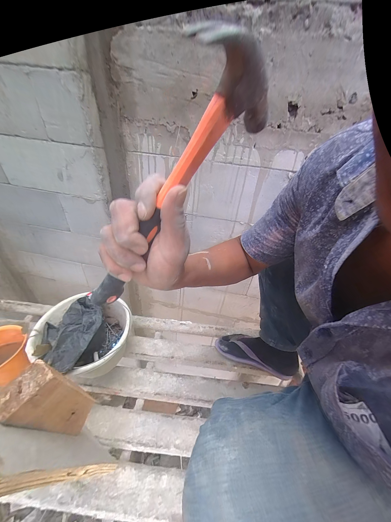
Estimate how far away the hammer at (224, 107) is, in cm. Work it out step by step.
Opposite edges: (214, 21), (116, 299)
Real span across the view ≈ 29.0 cm
Span in the image = √((214 - 116)² + (299 - 21)²) = 295 px
Focal length ≈ 180 px
Depth = focal length × real span / span in the image = 180 × 29.0 / 295 = 17.7 cm
